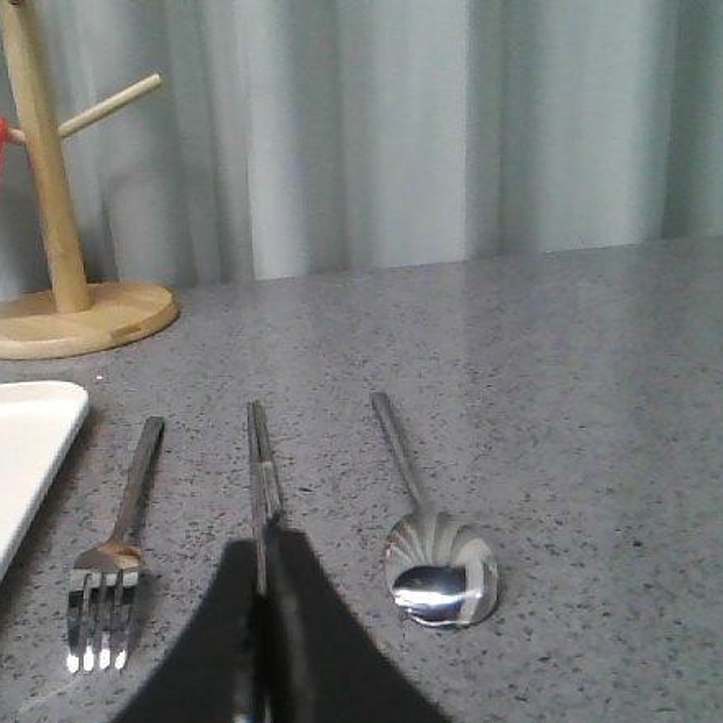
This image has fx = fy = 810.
If a bug swapped left and right in a detector, which object would it wrongly call the right one, the slim handle located at <379, 400> or the fork handle located at <153, 427>?
(A) the slim handle (B) the fork handle

(B)

Someone faces the lens and wants the fork handle located at <153, 427>. Starting from the slim handle located at <379, 400>, which way should they reach, their left or right?
(A) right (B) left

(A)

